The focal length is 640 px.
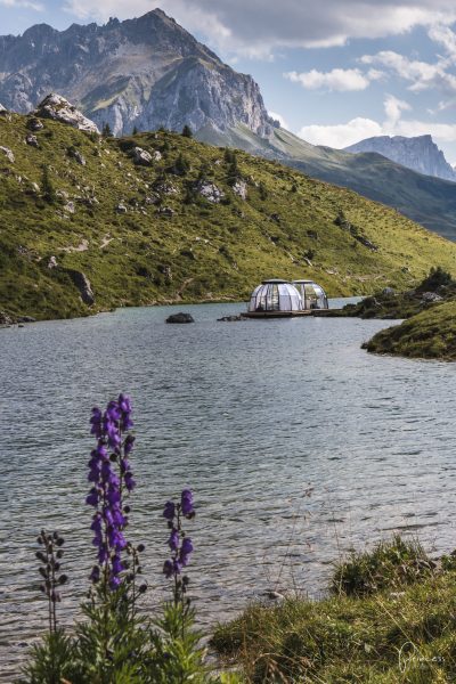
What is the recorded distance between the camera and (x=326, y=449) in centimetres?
2702

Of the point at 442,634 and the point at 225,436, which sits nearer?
the point at 442,634

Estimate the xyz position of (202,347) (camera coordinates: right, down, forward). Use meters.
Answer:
(-3.10, 0.62, 77.94)

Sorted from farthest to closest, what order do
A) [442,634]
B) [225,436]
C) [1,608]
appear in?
[225,436], [1,608], [442,634]

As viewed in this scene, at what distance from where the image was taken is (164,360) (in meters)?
64.6

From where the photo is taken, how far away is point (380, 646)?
32.2 ft

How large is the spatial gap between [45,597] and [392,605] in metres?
7.31

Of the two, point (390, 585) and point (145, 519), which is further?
point (145, 519)

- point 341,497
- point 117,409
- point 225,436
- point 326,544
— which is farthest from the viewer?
point 225,436

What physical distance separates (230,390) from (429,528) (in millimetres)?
27935

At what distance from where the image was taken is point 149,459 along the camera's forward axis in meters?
26.0

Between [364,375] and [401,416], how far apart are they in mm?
17376

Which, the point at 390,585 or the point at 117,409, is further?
the point at 390,585

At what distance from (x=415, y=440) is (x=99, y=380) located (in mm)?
29394

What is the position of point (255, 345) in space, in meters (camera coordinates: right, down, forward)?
(3.41, 0.49, 78.69)

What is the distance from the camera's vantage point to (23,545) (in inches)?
667

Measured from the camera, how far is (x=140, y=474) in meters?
23.8

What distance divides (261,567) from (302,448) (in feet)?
41.2

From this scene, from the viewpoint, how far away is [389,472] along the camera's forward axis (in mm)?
23188

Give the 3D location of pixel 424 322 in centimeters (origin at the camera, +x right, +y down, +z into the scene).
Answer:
(2221, -225, 7281)

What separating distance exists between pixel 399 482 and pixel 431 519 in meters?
3.71

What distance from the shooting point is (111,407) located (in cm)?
764

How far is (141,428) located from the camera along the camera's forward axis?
3275 centimetres
